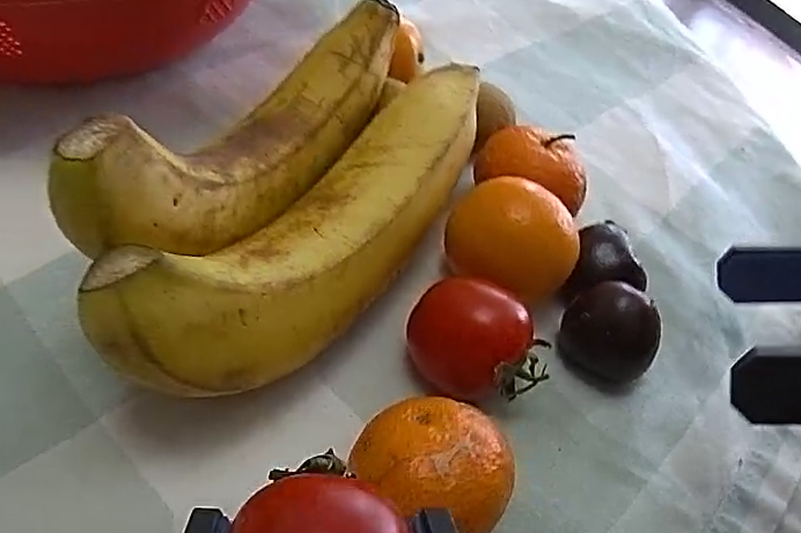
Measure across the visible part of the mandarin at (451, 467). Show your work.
True size ≈ 3.6 cm
Endpoints: (367, 425), (511, 497)
Size in pixels = sqrt((511 - 367)^2 + (497 - 425)^2) = 161 px
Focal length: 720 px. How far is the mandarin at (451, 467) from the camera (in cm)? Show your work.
Depth = focal length * true size / size in pixels = 720 * 3.6 / 161 = 16.1 cm
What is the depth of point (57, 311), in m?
0.19
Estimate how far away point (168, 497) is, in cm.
16.3
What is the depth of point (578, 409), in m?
0.19
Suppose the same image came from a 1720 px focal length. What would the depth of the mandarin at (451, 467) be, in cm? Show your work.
Depth = focal length * true size / size in pixels = 1720 * 3.6 / 161 = 38.5 cm
